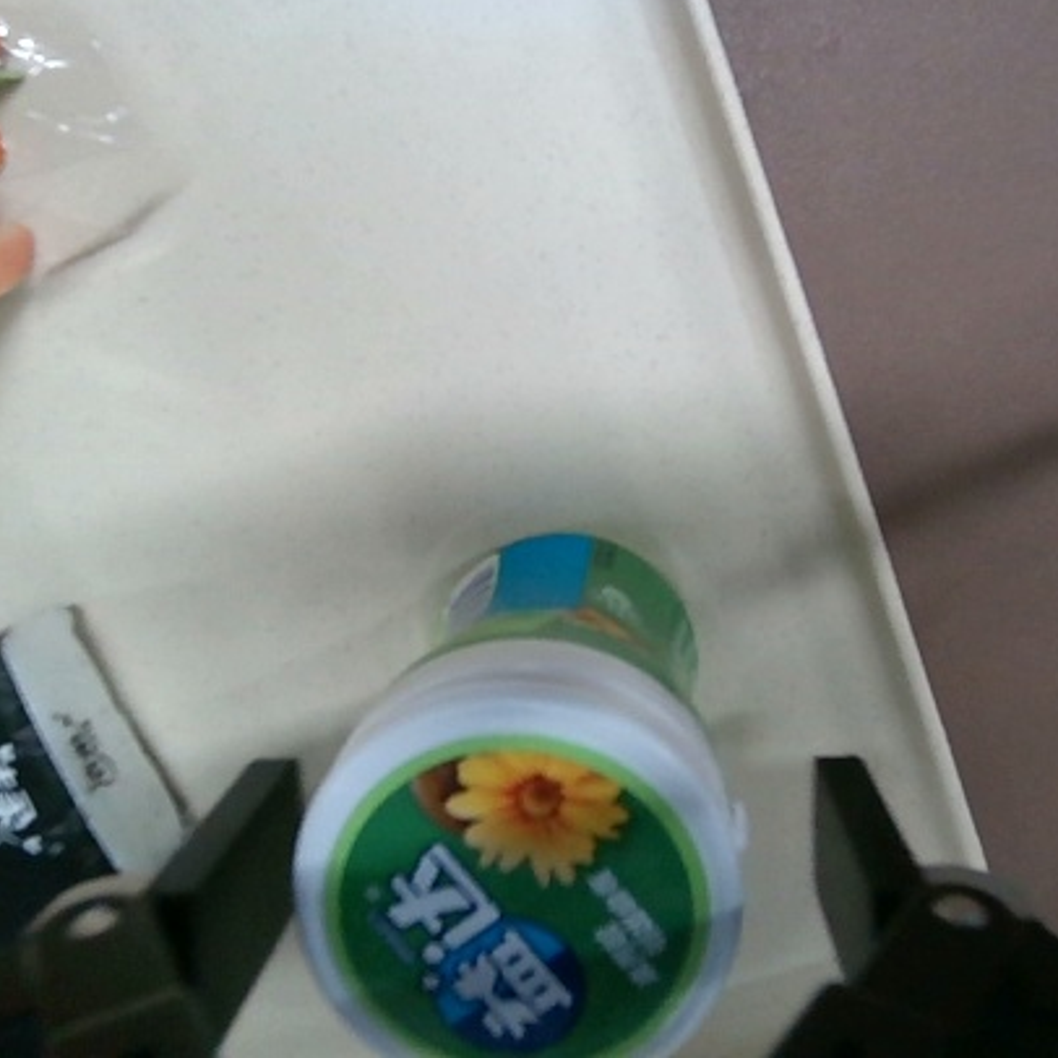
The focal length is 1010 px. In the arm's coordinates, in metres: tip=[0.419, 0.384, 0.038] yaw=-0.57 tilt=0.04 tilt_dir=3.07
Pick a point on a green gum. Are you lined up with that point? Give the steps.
Green gum: at (527, 866)
Spot straight below the gripper: (566, 778)
Gap right in the image ≈ -0.001 m
Gap up in the image ≈ 0.010 m (measured parallel to the ground, though from here the point appears below the landing spot)
Image right, in the arm's axes = (cos(yaw), sin(yaw)) = (cos(-0.57), sin(-0.57)) = (0.842, -0.540)
Image up, in the arm's axes = (-sin(yaw), cos(yaw)) = (0.540, 0.842)
Move = gap right × image right + gap up × image up = -0.001 × (0.842, -0.540) + 0.010 × (0.540, 0.842) = (0.005, 0.009) m
Goal = tip + move = (0.419, 0.384) + (0.005, 0.009) = (0.424, 0.393) m
Length of the move = √(0.005² + 0.009²) = 0.010 m
Lined up (within 0.02 m)? 0.010 < 0.02, so yes
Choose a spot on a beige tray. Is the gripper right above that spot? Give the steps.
Beige tray: at (439, 277)
Spot straight below the gripper: (566, 778)
Gap right in the image ≈ -0.026 m
Gap up in the image ≈ 0.077 m
Image right, in the arm's axes = (cos(yaw), sin(yaw)) = (cos(-0.57), sin(-0.57)) = (0.842, -0.540)
Image up, in the arm's axes = (-sin(yaw), cos(yaw)) = (0.540, 0.842)
Move = gap right × image right + gap up × image up = -0.026 × (0.842, -0.540) + 0.077 × (0.540, 0.842) = (0.020, 0.079) m
Goal = tip + move = (0.419, 0.384) + (0.020, 0.079) = (0.439, 0.463) m
Length of the move = √(0.020² + 0.079²) = 0.081 m
Lined up (within 0.02 m)? 0.081 ≥ 0.02, so no
